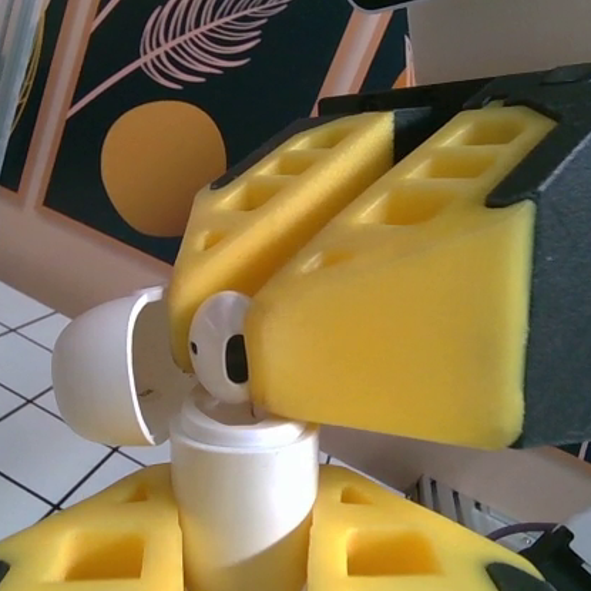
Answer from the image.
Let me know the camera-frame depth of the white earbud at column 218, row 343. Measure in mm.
roughly 75 mm
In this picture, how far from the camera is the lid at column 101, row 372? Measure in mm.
roughly 76 mm
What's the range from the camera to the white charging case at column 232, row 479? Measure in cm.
roughly 7 cm
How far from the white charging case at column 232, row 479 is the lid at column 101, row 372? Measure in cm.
roughly 2 cm
